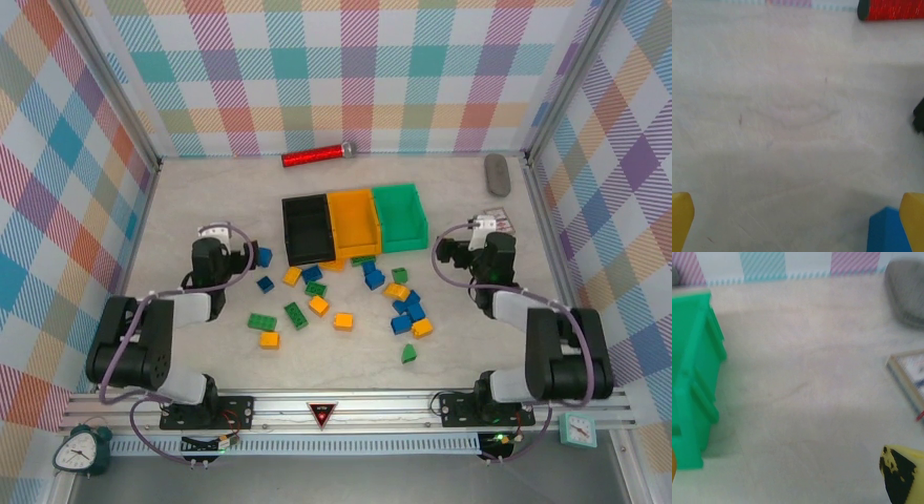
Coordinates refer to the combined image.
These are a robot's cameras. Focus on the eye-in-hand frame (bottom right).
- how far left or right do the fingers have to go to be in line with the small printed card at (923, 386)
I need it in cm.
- 14.1cm to the right
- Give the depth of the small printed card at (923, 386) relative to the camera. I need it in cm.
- ~19.5cm
